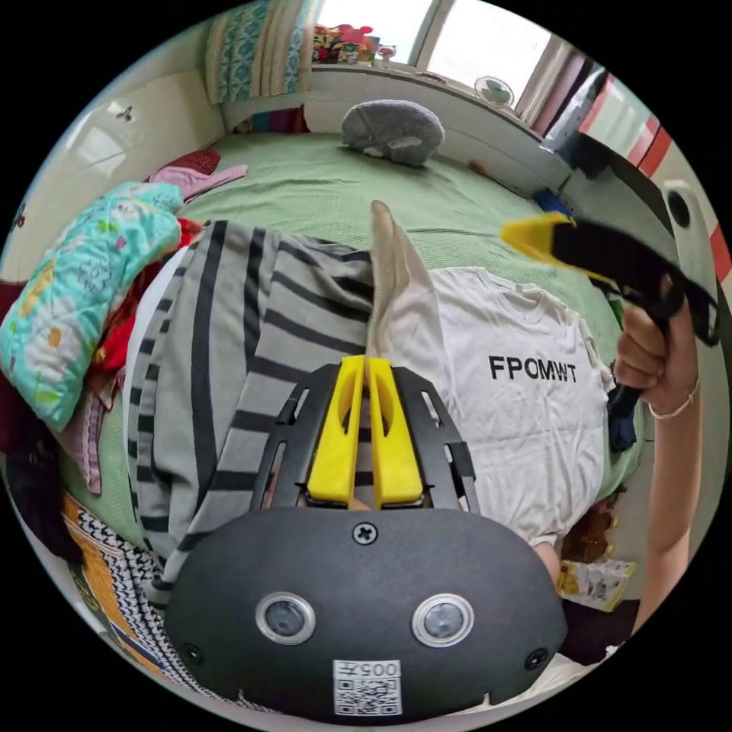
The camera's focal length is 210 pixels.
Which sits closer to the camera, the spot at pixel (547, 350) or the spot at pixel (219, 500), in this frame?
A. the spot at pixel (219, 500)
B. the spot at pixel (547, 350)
A
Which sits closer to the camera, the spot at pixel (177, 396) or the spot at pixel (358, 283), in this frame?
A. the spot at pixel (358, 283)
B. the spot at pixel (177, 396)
B
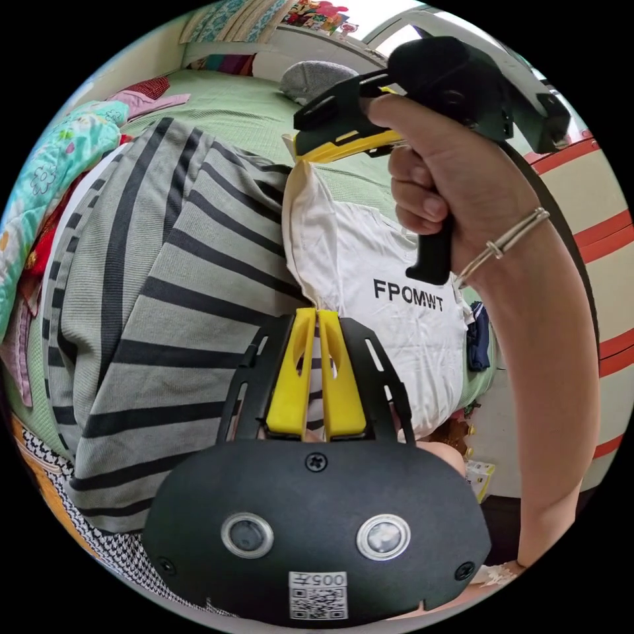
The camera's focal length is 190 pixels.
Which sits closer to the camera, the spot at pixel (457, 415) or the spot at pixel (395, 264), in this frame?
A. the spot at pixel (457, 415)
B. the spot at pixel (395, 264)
B
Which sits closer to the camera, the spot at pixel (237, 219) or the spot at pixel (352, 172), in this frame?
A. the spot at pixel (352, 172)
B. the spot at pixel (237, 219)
B
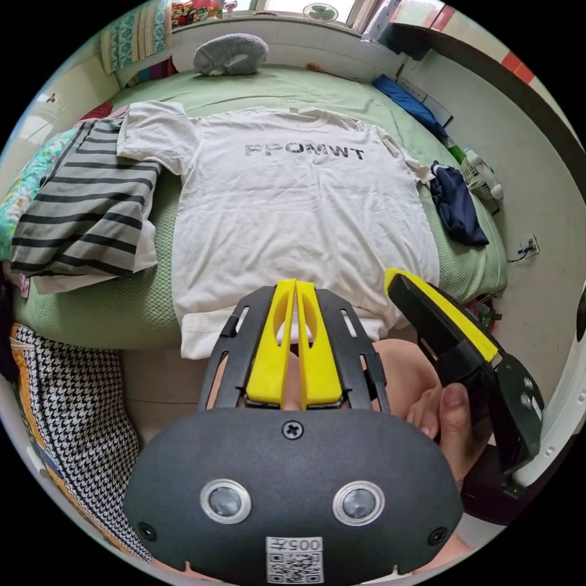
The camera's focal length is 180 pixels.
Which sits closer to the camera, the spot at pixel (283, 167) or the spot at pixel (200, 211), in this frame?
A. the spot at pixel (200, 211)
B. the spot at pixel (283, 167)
A
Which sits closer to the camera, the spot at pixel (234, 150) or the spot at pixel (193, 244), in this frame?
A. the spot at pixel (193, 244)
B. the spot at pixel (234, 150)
A
